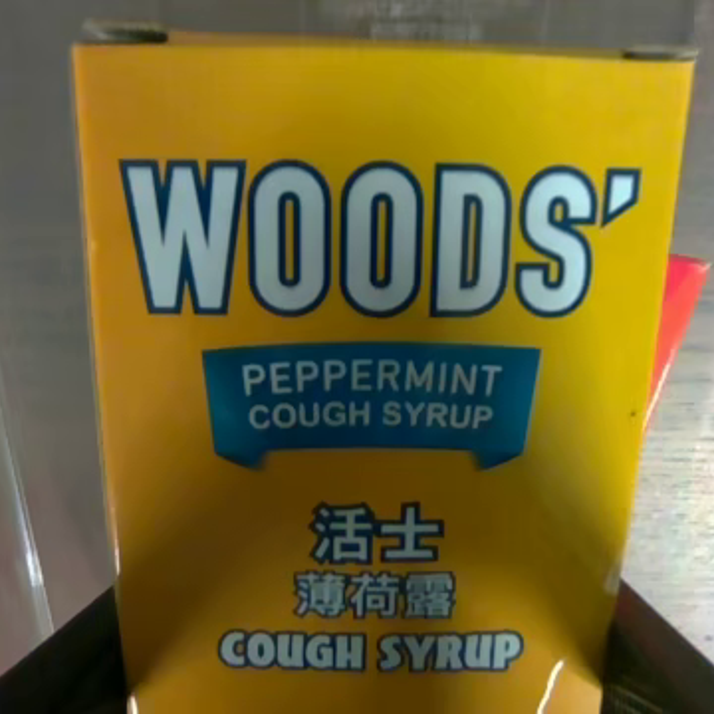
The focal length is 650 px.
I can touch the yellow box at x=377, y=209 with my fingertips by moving 0 cm to the right, 6 cm up and 1 cm back.
